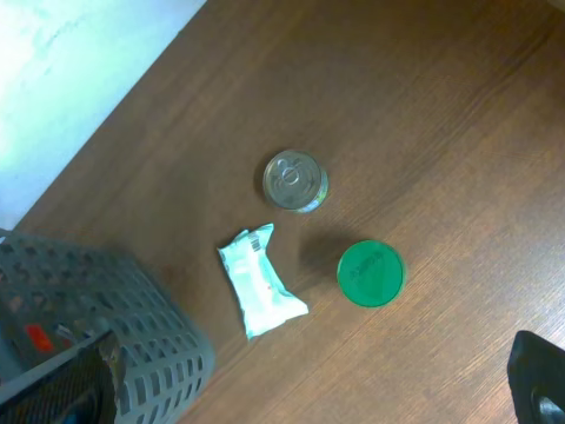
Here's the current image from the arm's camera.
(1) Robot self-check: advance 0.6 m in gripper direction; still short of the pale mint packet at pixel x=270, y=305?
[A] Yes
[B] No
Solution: B
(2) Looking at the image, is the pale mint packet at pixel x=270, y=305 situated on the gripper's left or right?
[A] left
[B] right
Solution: A
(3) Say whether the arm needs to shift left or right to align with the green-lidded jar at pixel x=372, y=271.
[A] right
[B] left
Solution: A
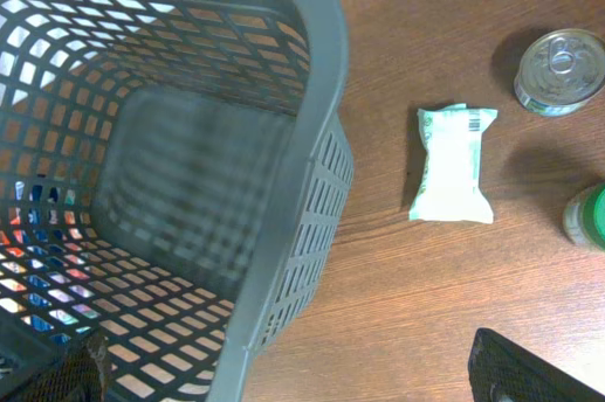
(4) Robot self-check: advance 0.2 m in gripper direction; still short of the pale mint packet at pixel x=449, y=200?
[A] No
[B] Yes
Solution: B
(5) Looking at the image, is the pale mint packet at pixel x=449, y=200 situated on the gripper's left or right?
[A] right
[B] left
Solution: A
